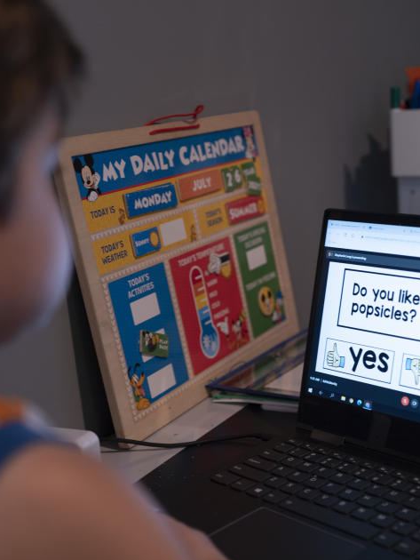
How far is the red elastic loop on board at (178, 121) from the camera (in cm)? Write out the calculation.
Edge pixels: (144, 125), (204, 107)
Real span: about 9.4 cm
Span in the image = sqrt((204 - 144)^2 + (125 - 107)^2) = 63 px
Focal length: about 760 px
Distance = focal length * real span / span in the image = 760 * 9.4 / 63 = 113.4 cm
